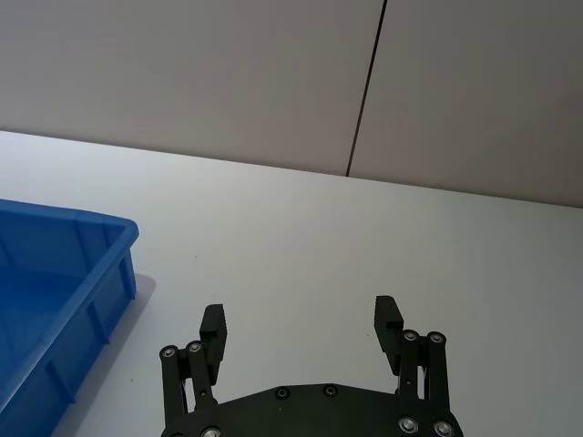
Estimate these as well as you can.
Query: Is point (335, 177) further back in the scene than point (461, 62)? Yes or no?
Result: yes
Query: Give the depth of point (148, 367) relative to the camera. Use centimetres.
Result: Maybe 27.1 centimeters.
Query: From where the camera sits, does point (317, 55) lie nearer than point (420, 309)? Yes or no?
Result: no
